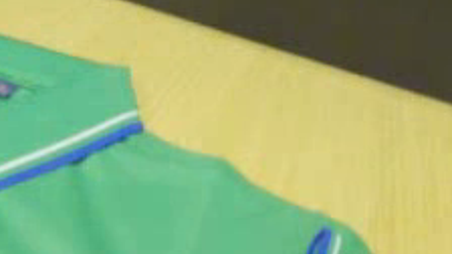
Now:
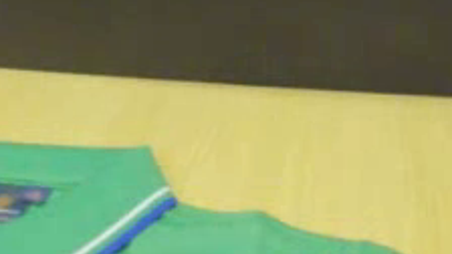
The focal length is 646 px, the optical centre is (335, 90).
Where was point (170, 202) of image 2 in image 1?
[136, 127]
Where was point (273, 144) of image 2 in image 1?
[243, 99]
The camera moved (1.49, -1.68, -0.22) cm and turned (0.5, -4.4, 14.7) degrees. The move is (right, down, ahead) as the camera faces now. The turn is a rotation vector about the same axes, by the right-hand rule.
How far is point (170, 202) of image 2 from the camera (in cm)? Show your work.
Same point in image 1: (136, 127)
Lens distortion: too large to triangulate
Depth ≈ 29.6 cm
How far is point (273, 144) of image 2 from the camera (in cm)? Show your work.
Same point in image 1: (243, 99)
Lens distortion: too large to triangulate
Depth ≈ 36.4 cm
